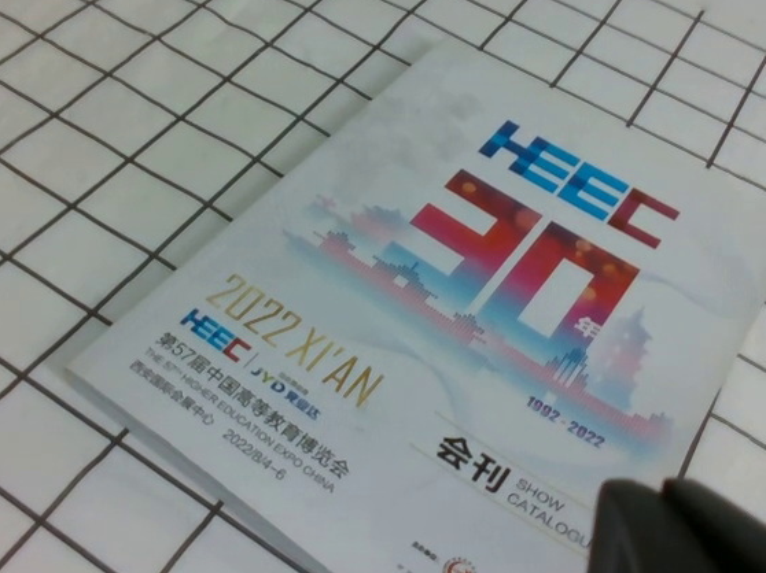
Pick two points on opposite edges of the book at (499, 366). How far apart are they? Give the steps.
Actual size ≈ 21.8 cm
Opposite edges: (242, 216), (677, 470)
Apparent size = √((677 − 242)² + (470 − 216)²) = 504 px
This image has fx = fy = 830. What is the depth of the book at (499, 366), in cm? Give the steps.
Distance = focal length × actual size / apparent size = 830 × 21.8 / 504 = 35.9 cm
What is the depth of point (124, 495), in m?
0.316
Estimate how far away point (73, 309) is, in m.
0.361
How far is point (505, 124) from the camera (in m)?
0.446
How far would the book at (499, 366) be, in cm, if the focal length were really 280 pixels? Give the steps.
Distance = focal length × actual size / apparent size = 280 × 21.8 / 504 = 12.1 cm
